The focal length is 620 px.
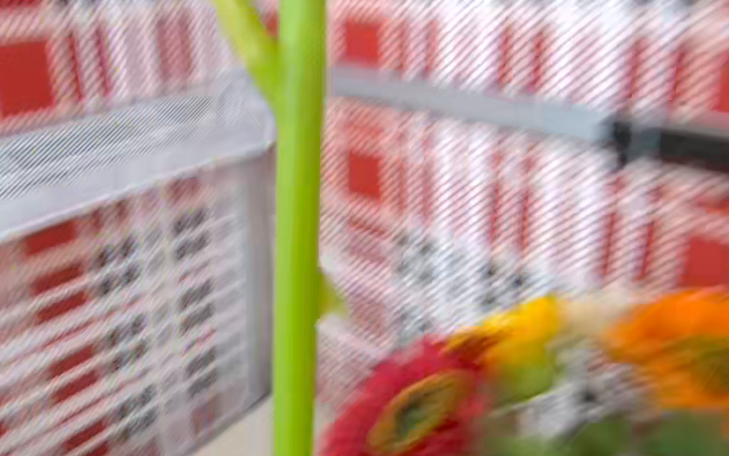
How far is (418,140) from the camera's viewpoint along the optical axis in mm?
688

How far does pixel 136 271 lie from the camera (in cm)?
73.8

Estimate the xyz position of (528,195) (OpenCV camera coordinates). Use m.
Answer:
(0.154, -0.032, 0.635)

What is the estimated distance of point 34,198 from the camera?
0.533 m

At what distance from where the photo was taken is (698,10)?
0.495 metres

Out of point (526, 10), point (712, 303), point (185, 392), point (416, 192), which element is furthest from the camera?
point (185, 392)

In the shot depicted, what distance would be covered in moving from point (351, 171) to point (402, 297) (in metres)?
0.159

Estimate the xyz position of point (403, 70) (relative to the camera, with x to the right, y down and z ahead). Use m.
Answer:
(0.037, -0.157, 0.664)

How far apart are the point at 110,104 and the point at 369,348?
448 millimetres

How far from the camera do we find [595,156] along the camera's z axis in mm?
584

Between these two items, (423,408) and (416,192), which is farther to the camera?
(416,192)

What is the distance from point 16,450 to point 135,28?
1.513ft

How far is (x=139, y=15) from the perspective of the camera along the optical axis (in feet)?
2.105

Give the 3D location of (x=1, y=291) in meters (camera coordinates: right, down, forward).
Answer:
(-0.376, 0.061, 0.600)

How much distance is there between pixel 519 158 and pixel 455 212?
98 millimetres

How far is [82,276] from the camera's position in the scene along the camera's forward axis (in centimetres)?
67.4

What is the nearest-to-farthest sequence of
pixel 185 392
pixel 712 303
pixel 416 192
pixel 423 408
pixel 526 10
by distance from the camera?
pixel 423 408 < pixel 712 303 < pixel 526 10 < pixel 416 192 < pixel 185 392

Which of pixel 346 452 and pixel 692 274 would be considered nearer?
pixel 346 452

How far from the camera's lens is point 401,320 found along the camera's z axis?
0.803 m

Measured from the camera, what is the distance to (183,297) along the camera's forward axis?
81.5cm

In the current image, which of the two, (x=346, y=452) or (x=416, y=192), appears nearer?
(x=346, y=452)

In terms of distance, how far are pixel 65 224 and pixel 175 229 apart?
156 mm

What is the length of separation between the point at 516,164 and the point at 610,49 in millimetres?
133
